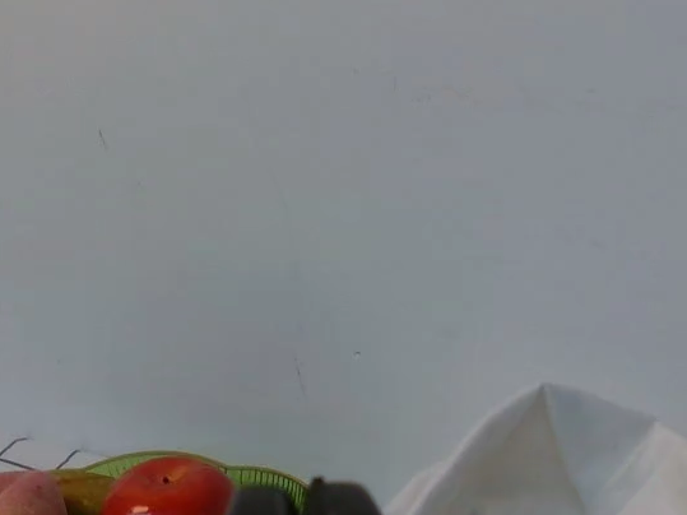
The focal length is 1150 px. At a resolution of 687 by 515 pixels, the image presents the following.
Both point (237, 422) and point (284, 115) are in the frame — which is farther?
point (237, 422)

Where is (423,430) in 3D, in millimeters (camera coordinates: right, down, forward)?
(48, 104, 698)

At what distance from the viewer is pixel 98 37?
0.699 metres

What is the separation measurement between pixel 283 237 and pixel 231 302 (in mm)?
63

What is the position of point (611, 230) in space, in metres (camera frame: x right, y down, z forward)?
(0.137, -0.014, 0.606)

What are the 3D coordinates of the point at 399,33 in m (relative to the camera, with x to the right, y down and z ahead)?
(0.029, -0.119, 0.618)

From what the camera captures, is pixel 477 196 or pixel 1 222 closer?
pixel 477 196

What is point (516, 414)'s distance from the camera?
1.907ft

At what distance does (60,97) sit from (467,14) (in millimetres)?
276

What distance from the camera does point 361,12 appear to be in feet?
2.044

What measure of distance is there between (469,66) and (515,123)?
0.123 feet

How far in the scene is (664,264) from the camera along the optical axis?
60.1 centimetres

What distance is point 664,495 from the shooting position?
0.586 m

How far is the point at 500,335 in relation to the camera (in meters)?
0.654

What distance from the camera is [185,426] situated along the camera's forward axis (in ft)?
2.550

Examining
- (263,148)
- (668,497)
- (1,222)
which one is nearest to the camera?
(668,497)

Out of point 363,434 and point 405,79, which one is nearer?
point 405,79

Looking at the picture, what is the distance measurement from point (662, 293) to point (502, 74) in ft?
0.456

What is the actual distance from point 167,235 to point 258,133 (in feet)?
0.330

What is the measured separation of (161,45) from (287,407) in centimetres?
23.9

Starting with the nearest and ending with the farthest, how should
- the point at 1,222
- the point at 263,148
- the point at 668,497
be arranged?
the point at 668,497, the point at 263,148, the point at 1,222

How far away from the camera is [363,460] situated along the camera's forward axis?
72.4cm

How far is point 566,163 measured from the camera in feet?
1.982
